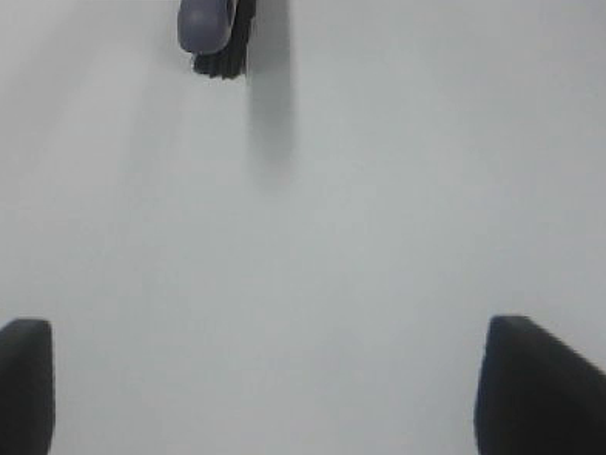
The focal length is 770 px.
nearer the camera, the point at (497, 190) or the point at (594, 389): The point at (594, 389)
greater camera distance (the point at (455, 440), the point at (147, 110)): The point at (147, 110)
depth reading for the point at (512, 398): 4.4 inches
3D dist the point at (497, 190) to the point at (572, 347): 4.5 inches
camera range to the point at (572, 347): 16.3 inches
distance from camera to the point at (318, 147): 20.1 inches
